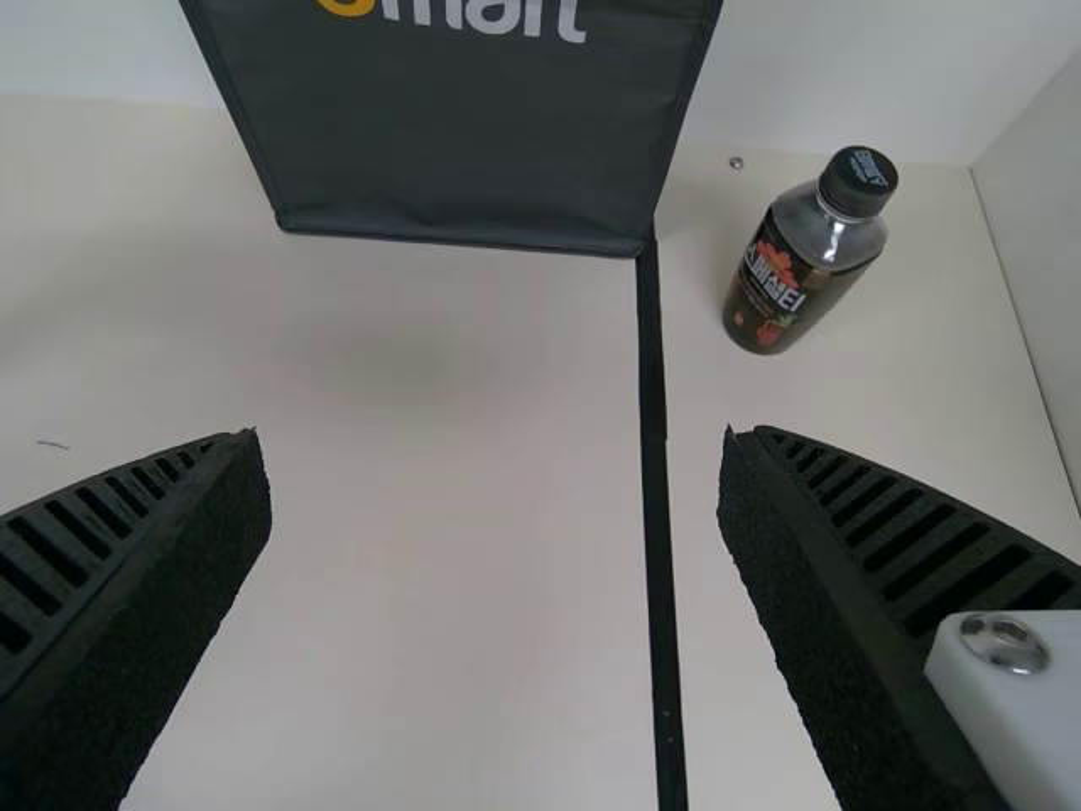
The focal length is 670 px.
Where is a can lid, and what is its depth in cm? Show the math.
Location: (857, 185)
Edge pixels: (838, 211), (877, 152)
Size in the image = sqrt((877 - 838)**2 + (211 - 152)**2) = 71 px
Physical size ~ 4.0 cm
Depth = focal length * physical size / size in the image = 670 * 4.0 / 71 = 37.7 cm
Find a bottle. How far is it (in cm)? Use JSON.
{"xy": [820, 235], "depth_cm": 39.5}
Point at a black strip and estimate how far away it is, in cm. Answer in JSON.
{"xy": [651, 353], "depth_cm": 50.1}
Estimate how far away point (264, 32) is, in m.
0.375
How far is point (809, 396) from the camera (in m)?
0.495
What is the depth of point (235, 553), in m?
0.101
